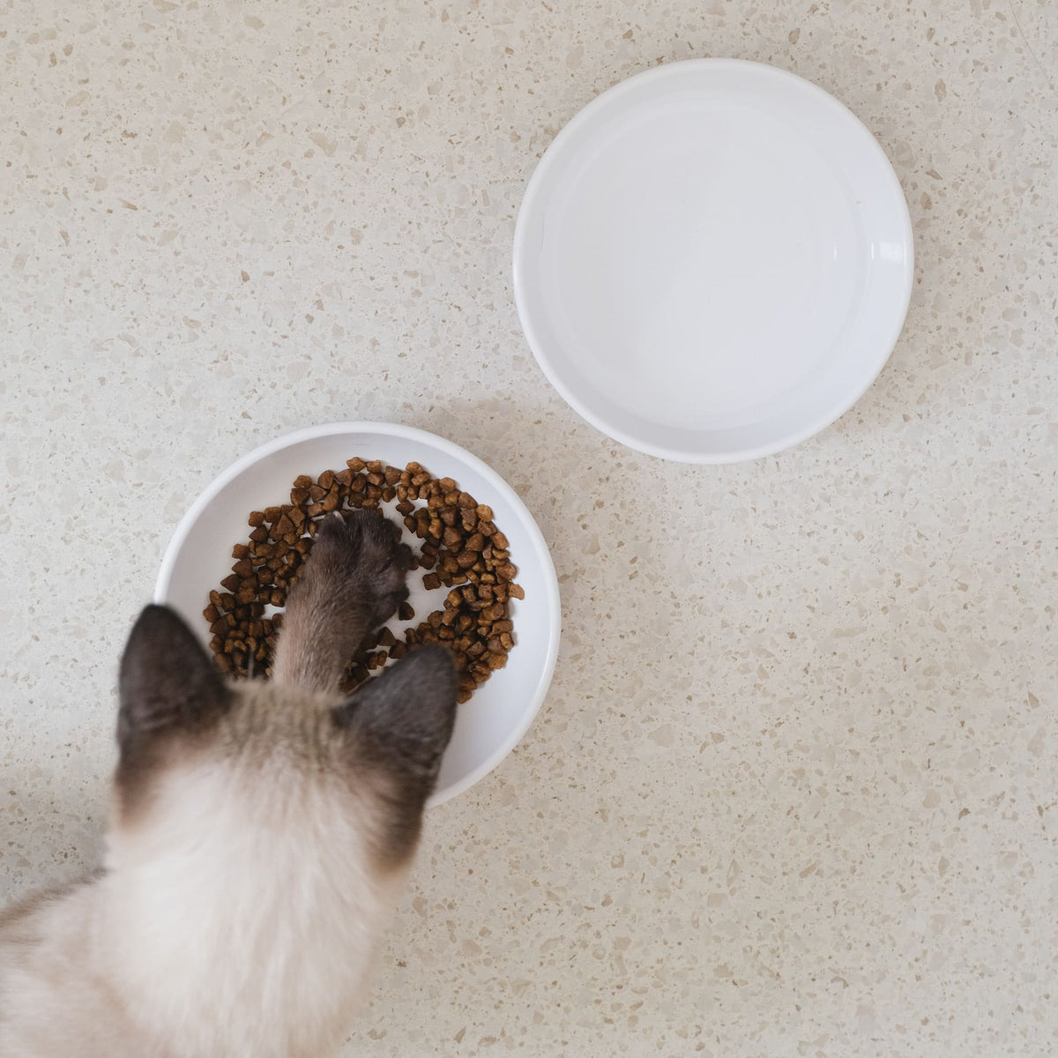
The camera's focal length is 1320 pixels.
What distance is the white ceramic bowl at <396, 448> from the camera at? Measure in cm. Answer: 51.4 centimetres.
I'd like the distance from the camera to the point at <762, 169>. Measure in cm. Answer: 51.7 centimetres.
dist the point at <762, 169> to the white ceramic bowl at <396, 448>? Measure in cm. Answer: 17.9 centimetres.
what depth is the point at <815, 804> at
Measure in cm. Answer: 54.5 centimetres.
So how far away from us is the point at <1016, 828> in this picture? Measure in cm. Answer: 54.9 centimetres.
